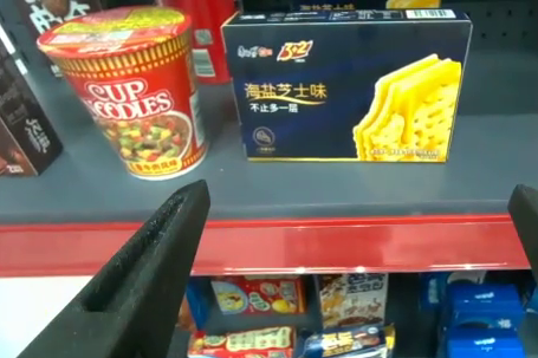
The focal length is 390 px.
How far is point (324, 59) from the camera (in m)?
0.25
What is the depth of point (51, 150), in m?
0.32
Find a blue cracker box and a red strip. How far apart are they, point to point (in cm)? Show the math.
Blue cracker box: pixel (347, 86), depth ≈ 26.5 cm
Red strip: pixel (329, 241), depth ≈ 26.7 cm
Gap in the image plane ≈ 10.6 cm
Depth gap = 26.7 − 26.5 = 0.2 cm
Total distance = √(gap in the image plane² + depth gap²) = √(10.6² + 0.2²) = 10.6 cm
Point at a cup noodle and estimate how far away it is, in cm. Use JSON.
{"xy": [128, 88], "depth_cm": 24.0}
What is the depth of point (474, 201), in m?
0.27
